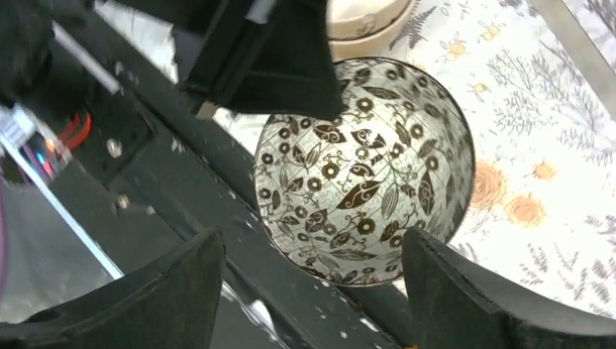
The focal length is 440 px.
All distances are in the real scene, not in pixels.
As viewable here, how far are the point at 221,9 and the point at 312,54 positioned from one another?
61 mm

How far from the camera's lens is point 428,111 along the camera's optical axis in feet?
0.738

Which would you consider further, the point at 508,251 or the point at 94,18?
the point at 94,18

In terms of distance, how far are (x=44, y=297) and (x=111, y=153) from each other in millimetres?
145

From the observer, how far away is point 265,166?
25.0cm

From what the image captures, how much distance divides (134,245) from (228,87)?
257mm

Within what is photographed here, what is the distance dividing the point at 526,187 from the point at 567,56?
124 millimetres

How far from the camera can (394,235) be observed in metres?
0.237

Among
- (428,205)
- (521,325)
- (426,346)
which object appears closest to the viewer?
(521,325)

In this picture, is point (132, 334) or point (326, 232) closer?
point (132, 334)

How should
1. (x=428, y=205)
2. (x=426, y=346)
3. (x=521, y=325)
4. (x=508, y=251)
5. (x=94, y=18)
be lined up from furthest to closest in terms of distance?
(x=94, y=18)
(x=508, y=251)
(x=428, y=205)
(x=426, y=346)
(x=521, y=325)

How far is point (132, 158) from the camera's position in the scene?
42.3 cm

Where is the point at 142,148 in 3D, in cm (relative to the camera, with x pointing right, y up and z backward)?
(-16.0, 2.5, -42.5)

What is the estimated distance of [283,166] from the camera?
24.9 cm

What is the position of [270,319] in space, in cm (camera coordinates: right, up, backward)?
(-3.1, -11.9, -35.7)

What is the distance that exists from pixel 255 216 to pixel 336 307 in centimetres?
10.5

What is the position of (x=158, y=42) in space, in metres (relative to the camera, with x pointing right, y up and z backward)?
(-0.156, 0.137, -0.459)

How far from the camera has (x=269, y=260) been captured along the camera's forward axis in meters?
0.372

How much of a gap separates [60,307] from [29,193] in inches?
16.49

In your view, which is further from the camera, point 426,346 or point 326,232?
point 326,232

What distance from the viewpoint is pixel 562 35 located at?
37.9 cm

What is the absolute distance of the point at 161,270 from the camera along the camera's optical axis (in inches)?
4.06

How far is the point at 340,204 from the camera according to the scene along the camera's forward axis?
0.805 ft
